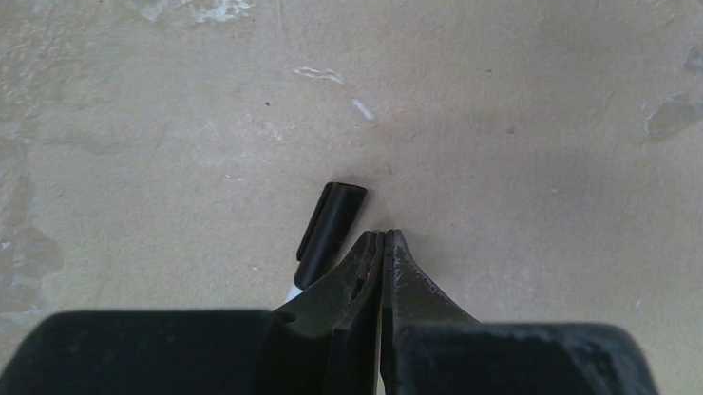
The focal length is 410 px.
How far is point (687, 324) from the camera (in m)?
0.168
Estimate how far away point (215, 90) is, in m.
0.140
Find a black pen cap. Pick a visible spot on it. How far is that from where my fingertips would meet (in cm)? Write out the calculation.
Where the fingertips would meet: pixel (385, 237), depth: about 14.8 cm
Black pen cap: pixel (342, 197), depth: about 14.2 cm
Forward = object depth - fingertip depth = 14.2 - 14.8 = -0.6 cm
Right of the fingertips: about -1.5 cm
Down from the fingertips: about -1.5 cm
Straight-line distance = sqrt(forward^2 + right^2 + down^2) = sqrt((-0.6)^2 + (-1.5)^2 + (-1.5)^2) = 2.2 cm
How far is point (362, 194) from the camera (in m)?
0.145
